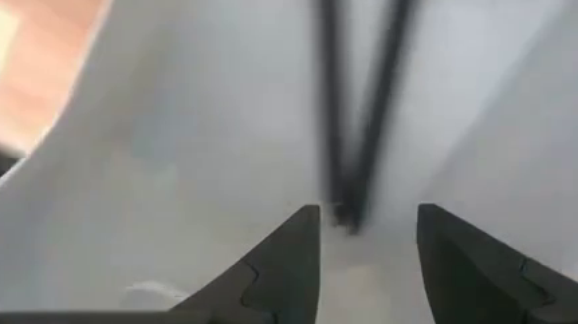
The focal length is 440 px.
* **the point at (238, 299) range from camera:** 2.5 inches
* **the point at (166, 161) range from camera:** 7.3 inches
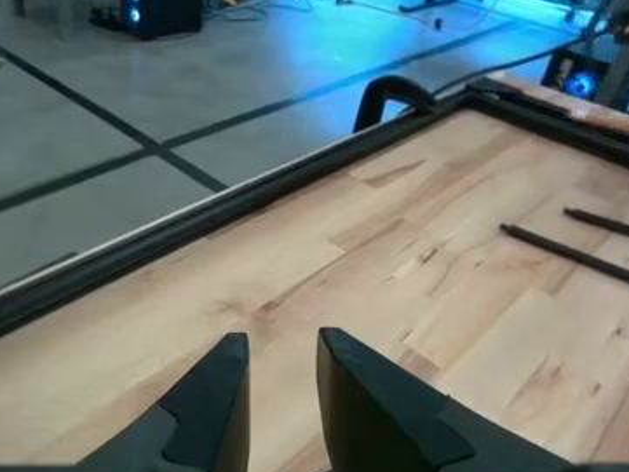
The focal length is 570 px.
* **the point at (121, 84) range from camera:** 109.8 inches
* **the point at (173, 418) range from camera:** 2.6 inches
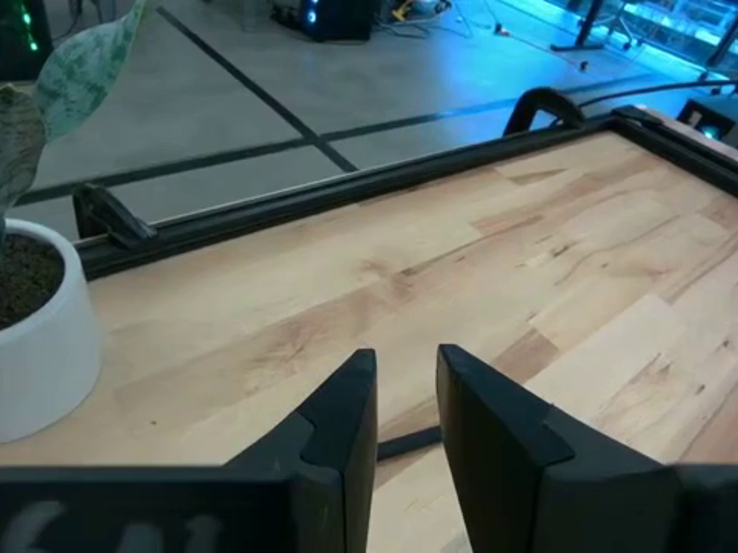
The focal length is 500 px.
* **the point at (385, 526) range from camera:** 10.1 inches
* **the point at (166, 363) range from camera:** 11.9 inches
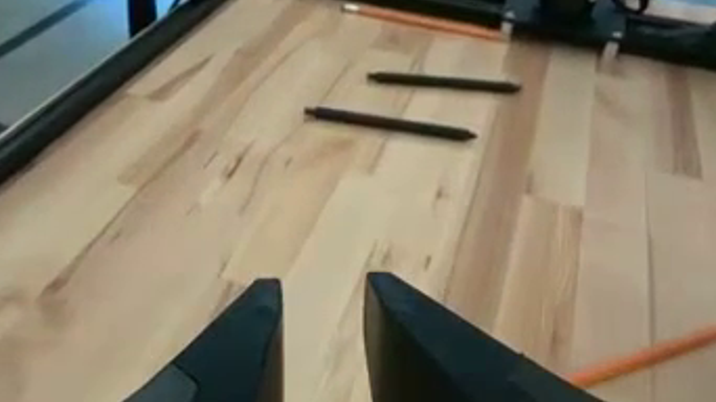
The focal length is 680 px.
* **the point at (101, 86) range from camera:** 22.6 inches
* **the point at (708, 252) range from camera:** 20.1 inches
